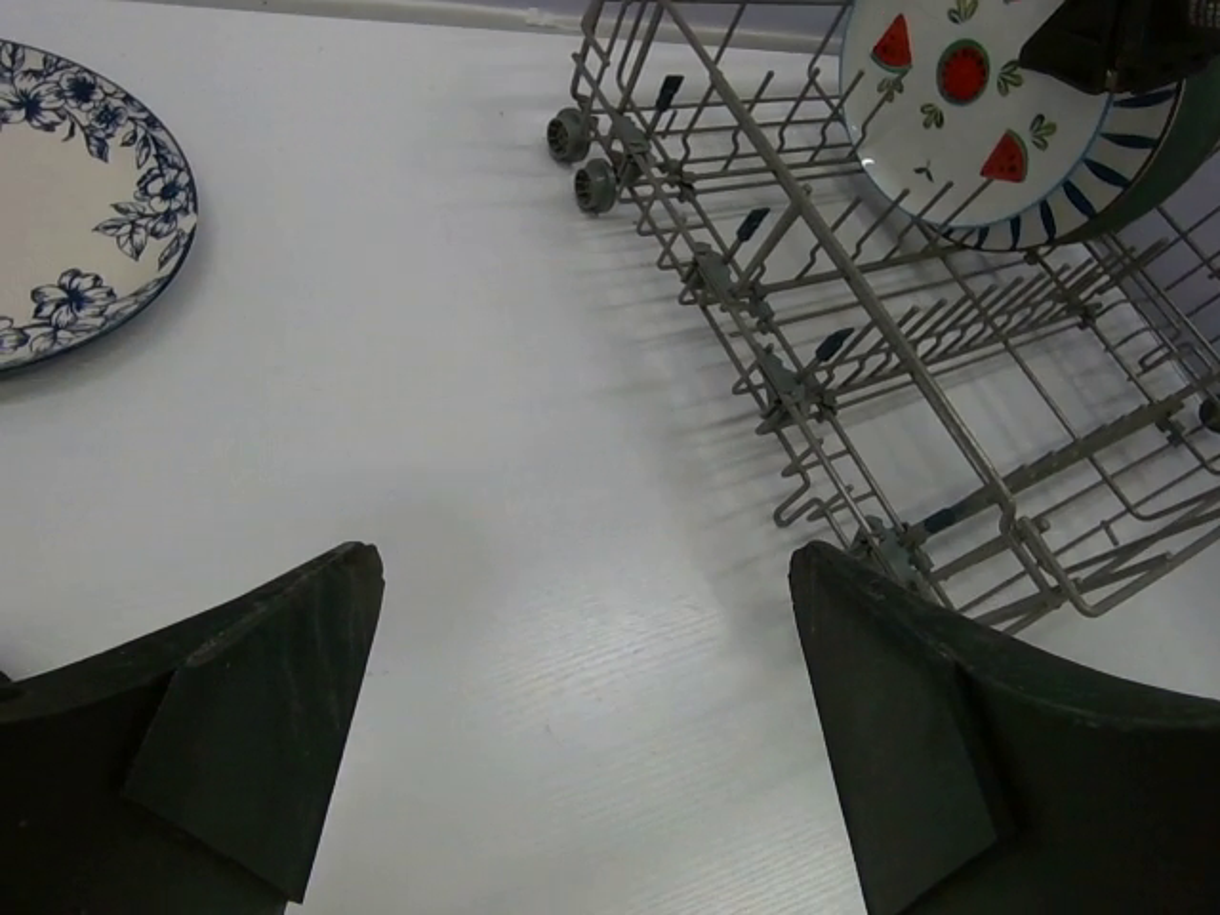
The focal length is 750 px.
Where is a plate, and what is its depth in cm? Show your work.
Position in the image: (984, 147)
Edges: (849, 124), (1171, 124)
Span in the image = 1171 - 849 = 322 px
Actual span: about 20.9 cm
Depth = focal length * actual span / span in the image = 750 * 20.9 / 322 = 48.7 cm
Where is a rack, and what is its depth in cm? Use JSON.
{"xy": [845, 313], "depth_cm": 55.8}
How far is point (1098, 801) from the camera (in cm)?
5.6
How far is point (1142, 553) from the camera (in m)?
0.550
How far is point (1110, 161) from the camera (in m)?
0.467
